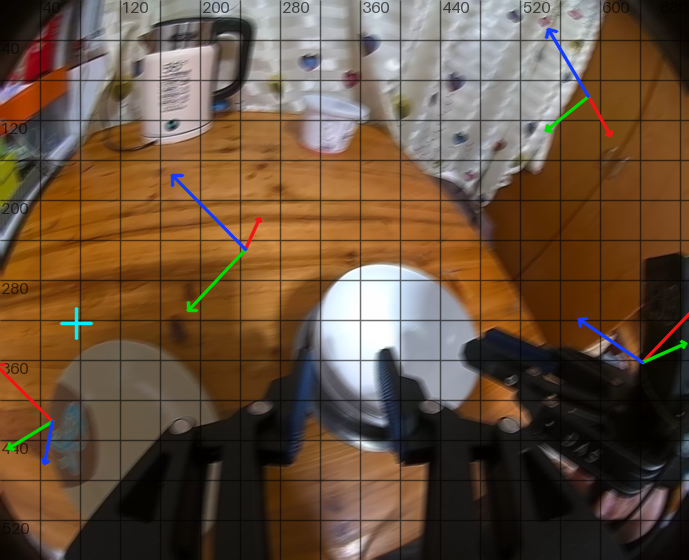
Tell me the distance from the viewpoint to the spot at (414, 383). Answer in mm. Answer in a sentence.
The depth of the spot at (414, 383) is 93 millimetres.
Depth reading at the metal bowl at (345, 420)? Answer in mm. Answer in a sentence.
The depth of the metal bowl at (345, 420) is 132 millimetres.
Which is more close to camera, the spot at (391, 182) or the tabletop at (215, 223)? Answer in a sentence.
Checking the spot at (391, 182) against the tabletop at (215, 223), the one with less depth is the tabletop at (215, 223).
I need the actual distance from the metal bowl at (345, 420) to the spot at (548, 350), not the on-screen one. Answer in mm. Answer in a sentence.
The metal bowl at (345, 420) and the spot at (548, 350) sit about 141 millimetres from each other.
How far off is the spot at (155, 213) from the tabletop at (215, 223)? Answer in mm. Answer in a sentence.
The 3D distance between the tabletop at (215, 223) and the spot at (155, 213) comes to 84 millimetres.
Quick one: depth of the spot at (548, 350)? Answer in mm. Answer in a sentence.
Along the camera's viewing axis, the spot at (548, 350) is 135 millimetres out.
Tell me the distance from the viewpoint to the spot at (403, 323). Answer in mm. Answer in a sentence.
Looking through the camera, the spot at (403, 323) is about 178 millimetres away.
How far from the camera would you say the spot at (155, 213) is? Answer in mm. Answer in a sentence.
The spot at (155, 213) lies at roughly 247 millimetres from the camera.
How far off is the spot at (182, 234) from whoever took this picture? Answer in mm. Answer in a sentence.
The spot at (182, 234) sits 242 millimetres from the camera.
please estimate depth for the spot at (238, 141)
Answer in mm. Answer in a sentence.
Along the camera's viewing axis, the spot at (238, 141) is 384 millimetres out.
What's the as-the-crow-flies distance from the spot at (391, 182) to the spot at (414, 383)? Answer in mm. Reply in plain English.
Straight-line distance, the spot at (391, 182) to the spot at (414, 383): 397 millimetres.
